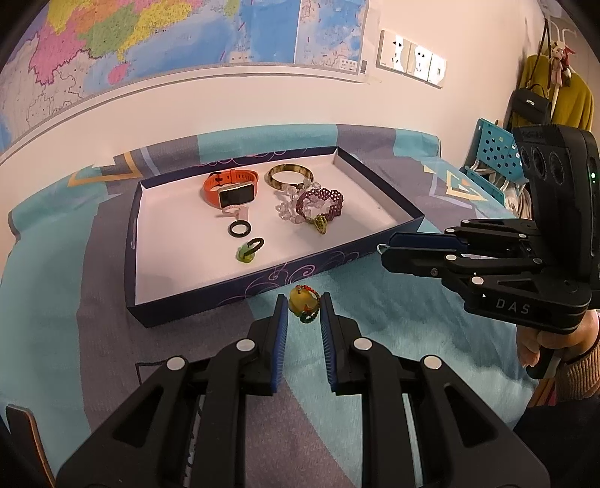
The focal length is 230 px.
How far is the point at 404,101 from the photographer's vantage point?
42.9 centimetres

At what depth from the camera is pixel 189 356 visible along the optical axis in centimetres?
13.5

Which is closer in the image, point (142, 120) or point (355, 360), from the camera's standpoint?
point (355, 360)

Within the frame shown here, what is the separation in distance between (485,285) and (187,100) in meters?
0.395

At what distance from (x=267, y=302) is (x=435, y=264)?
0.126 m

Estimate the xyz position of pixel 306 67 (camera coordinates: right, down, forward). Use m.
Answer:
(0.007, -0.293, 0.306)

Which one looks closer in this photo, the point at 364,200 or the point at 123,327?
the point at 123,327

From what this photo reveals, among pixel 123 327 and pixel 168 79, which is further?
pixel 168 79

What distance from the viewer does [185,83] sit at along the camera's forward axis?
0.246 meters

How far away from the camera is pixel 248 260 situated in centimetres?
20.0

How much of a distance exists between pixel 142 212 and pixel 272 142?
0.235 meters

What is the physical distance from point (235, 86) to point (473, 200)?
0.468 m

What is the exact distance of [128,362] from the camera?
0.118 m

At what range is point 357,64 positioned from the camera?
1.084 ft

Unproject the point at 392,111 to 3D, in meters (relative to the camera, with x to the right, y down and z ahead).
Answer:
(0.208, -0.299, 0.438)

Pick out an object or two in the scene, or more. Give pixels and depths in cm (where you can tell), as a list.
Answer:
- green ring (248, 252)
- purple beaded bracelet (319, 203)
- navy tray (240, 289): 16.3 cm
- orange watch (231, 188): 23.7 cm
- black ring (239, 228)
- blue perforated basket (495, 150)

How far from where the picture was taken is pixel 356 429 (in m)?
0.111

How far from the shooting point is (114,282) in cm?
16.0
